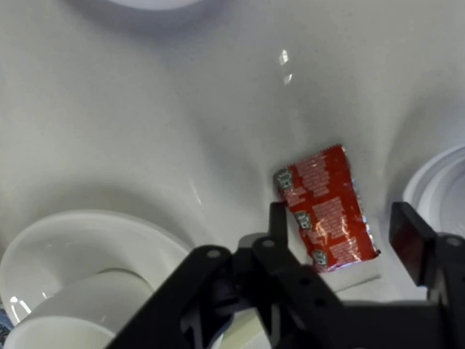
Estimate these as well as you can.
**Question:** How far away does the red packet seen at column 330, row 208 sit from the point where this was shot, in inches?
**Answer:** Close to 6.6 inches.

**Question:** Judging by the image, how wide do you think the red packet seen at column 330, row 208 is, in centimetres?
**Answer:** That'd be about 3.1 centimetres.

